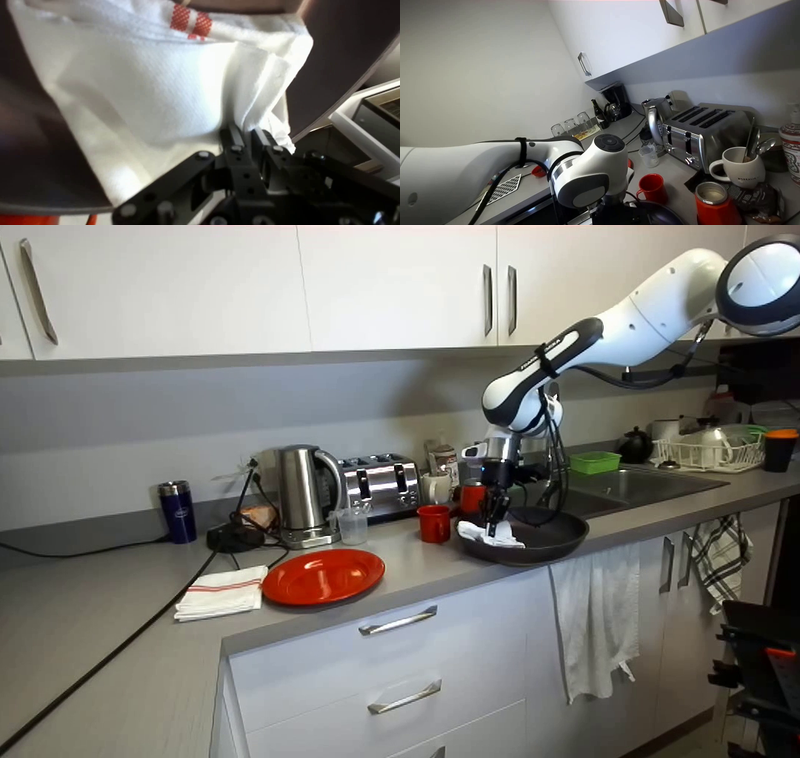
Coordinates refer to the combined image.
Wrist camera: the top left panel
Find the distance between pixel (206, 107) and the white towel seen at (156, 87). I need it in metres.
roughly 0.034 m
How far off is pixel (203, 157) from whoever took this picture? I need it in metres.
Maybe 0.117 m.
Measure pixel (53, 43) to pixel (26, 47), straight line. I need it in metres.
The distance is about 0.014 m.
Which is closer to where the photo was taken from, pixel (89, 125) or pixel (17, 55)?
Pixel (17, 55), by the look of it.
